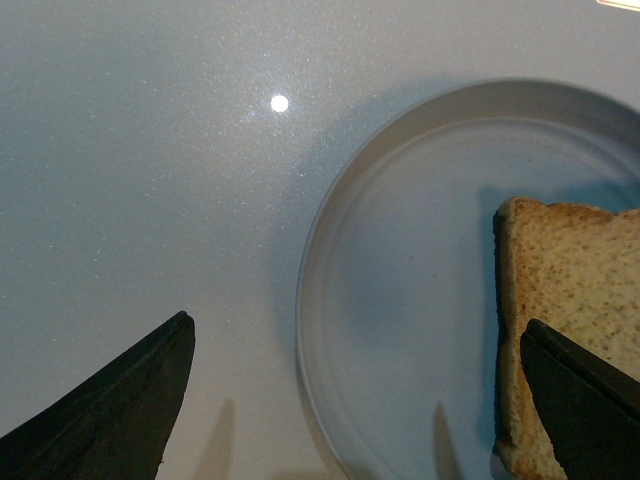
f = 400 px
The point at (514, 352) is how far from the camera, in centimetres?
Around 15.9 cm.
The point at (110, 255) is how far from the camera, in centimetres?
Around 17.3 cm.
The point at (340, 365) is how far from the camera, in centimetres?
Around 16.5 cm.
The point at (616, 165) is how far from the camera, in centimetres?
Around 18.4 cm.
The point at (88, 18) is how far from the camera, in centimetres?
Around 18.9 cm.
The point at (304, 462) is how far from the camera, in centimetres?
Around 16.4 cm.
